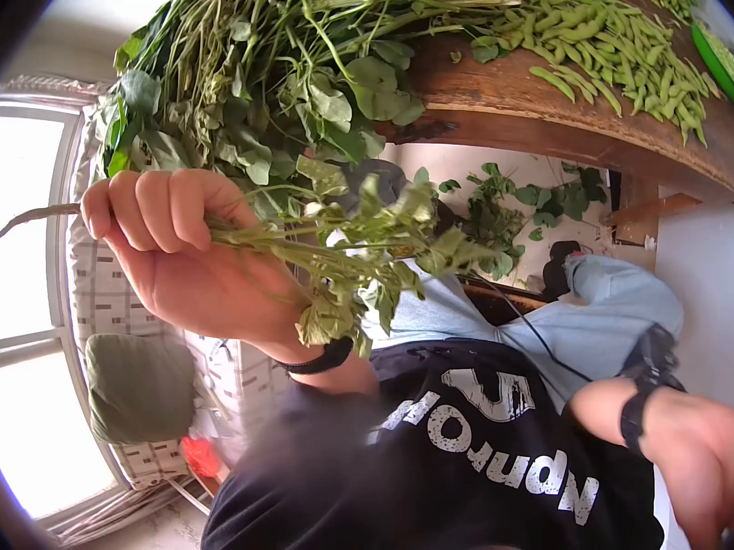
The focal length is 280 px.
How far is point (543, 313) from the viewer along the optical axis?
468 millimetres

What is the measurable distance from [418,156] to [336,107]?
0.908 meters

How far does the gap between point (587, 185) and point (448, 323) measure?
2.970 ft

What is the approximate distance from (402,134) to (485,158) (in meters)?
0.719

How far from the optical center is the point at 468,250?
0.227 m

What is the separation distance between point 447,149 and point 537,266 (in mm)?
565

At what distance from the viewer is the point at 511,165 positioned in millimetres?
898

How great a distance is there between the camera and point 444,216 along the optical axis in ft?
3.294

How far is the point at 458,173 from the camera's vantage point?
966 mm

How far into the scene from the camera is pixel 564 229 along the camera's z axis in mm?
862

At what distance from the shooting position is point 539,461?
164mm

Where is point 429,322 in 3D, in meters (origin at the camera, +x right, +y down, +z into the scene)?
(0.099, 0.076, 0.435)

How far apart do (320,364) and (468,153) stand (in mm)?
998

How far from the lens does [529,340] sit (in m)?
0.427

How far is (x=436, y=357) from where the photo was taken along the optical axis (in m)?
0.381

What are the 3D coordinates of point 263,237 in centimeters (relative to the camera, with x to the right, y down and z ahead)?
(-4.9, -1.8, 12.6)

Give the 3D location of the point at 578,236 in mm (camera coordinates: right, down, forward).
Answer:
(793, -144, 834)
